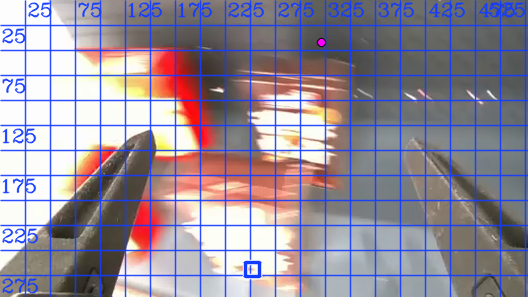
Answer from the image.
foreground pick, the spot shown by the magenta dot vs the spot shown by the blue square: spot shown by the blue square
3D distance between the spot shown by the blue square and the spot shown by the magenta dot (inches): 10.9
